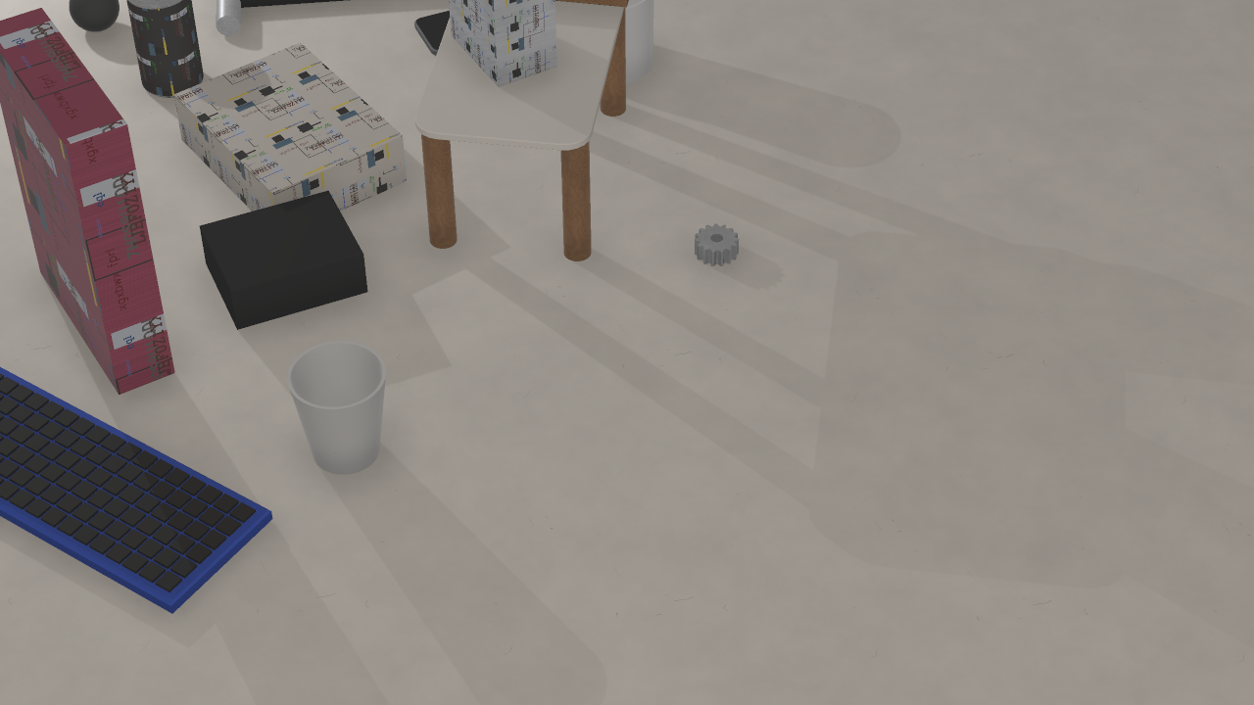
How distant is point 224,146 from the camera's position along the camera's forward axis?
2.313 m

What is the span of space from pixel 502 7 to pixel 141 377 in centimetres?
48.1

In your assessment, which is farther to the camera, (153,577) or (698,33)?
(698,33)

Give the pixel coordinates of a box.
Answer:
(283,259)

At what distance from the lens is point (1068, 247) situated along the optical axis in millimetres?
2285

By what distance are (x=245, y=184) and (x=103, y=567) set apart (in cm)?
49.5

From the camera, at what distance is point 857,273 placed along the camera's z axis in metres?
2.258

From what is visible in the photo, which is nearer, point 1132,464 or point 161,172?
point 1132,464

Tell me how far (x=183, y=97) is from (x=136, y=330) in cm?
36.1

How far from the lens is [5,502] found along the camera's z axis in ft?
6.629

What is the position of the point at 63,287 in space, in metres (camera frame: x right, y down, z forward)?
(-0.533, -0.062, 2.184)

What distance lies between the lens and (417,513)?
2028mm

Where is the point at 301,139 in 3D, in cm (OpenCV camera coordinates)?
(-32.7, -21.4, 231.7)

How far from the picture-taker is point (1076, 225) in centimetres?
230.9

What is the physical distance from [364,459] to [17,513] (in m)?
0.305

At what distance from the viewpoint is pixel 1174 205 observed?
2332 millimetres

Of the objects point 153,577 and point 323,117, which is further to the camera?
point 323,117

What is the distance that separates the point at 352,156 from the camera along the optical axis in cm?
229.7

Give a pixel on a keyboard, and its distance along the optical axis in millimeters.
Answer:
(115, 498), 2019 millimeters
